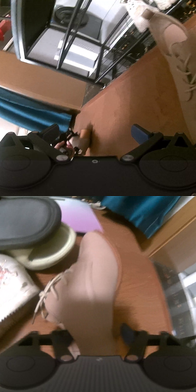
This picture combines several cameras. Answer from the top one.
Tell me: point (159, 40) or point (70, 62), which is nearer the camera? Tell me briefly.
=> Point (159, 40), by the look of it.
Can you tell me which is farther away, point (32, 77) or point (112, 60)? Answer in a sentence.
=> Point (32, 77) is further away.
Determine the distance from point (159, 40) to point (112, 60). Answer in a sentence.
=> I get 443 mm.
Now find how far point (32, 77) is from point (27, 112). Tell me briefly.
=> Close to 300 mm.
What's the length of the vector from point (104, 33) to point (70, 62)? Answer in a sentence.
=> It's about 481 mm.
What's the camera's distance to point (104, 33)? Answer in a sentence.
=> The camera is 1024 mm from point (104, 33).
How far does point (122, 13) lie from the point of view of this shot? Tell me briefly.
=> Around 705 mm.
